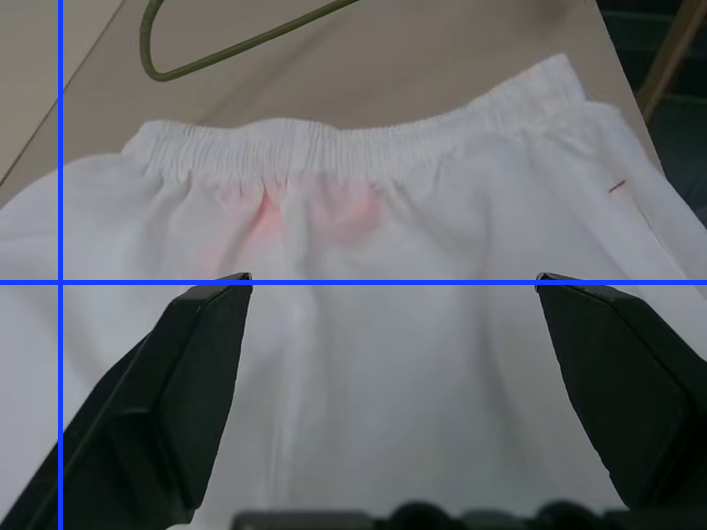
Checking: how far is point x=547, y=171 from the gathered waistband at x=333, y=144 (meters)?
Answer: ~0.102 metres.
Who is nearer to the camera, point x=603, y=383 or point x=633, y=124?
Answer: Point x=603, y=383.
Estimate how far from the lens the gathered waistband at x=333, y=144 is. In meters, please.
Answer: ~0.221 metres.
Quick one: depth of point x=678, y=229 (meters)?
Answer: ~0.170 metres.
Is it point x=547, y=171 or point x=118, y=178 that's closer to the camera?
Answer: Point x=547, y=171.
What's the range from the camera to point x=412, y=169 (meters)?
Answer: ~0.209 metres.
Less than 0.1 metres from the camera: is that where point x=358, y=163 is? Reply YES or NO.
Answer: NO.
